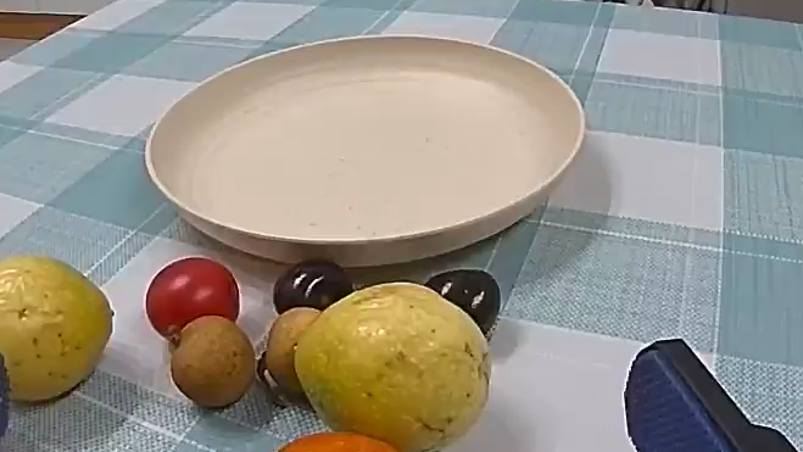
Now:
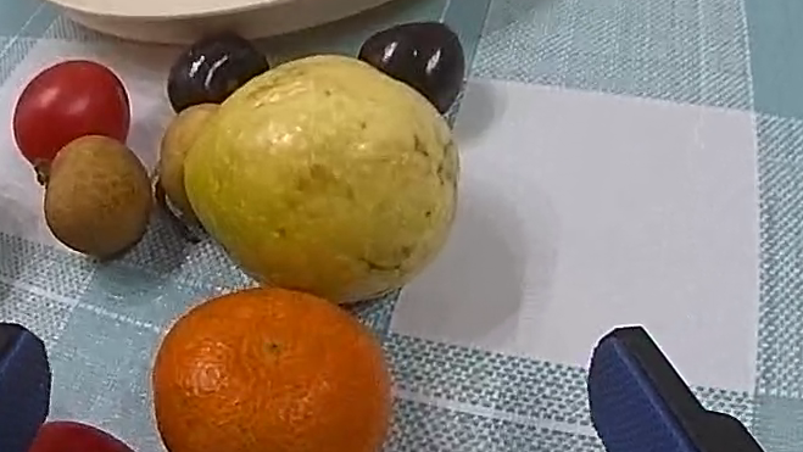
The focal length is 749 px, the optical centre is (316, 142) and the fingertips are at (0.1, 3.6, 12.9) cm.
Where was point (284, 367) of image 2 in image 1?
out of view
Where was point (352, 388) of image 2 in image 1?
out of view
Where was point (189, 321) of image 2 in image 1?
[298, 445]
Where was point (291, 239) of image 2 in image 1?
[375, 400]
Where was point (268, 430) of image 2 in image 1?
out of view
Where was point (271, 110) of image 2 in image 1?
[370, 312]
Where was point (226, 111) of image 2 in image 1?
[334, 311]
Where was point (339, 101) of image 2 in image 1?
[418, 313]
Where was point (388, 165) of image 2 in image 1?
[446, 358]
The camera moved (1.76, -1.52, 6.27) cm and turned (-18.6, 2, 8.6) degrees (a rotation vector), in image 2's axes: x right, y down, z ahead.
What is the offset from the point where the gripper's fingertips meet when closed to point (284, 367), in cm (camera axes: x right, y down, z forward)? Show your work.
In image 1: out of view, so can't triangulate
Depth by eye ≈ 11.6 cm
Right of the camera = (x − centre x) × depth ÷ focal length = (284 − 316) × 11.6 ÷ 749 = -0.5 cm
Down from the camera = (y − centre y) × depth ÷ focal length = (367 − 142) × 11.6 ÷ 749 = 3.5 cm
Offset = (right, down, depth) − fingertips = (-0.5, 3.5, 11.6) − (0.1, 3.6, 12.9) = (-0.6, -0.1, -1.3) cm
Between the fingers? yes
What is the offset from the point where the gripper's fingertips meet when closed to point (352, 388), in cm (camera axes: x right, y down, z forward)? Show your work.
In image 1: out of view, so can't triangulate
Depth by eye ≈ 11.7 cm
Right of the camera ≈ 0.6 cm
Down from the camera ≈ 4.0 cm
Offset = (right, down, depth) − fingertips = (0.6, 4.0, 11.7) − (0.1, 3.6, 12.9) = (0.5, 0.4, -1.2) cm
Between the fingers? yes
